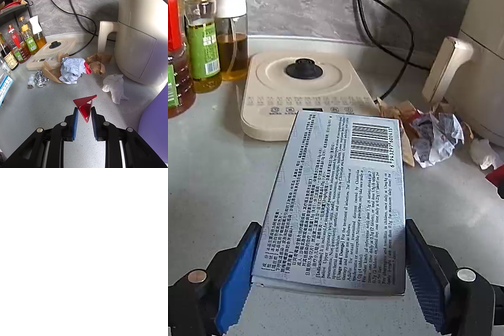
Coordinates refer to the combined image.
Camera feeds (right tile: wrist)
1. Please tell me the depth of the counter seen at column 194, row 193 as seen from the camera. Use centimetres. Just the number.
22.9
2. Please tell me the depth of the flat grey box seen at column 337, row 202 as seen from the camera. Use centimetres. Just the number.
11.6
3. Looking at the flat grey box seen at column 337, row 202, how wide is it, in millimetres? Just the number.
62
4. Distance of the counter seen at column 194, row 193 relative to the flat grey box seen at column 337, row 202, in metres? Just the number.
0.176
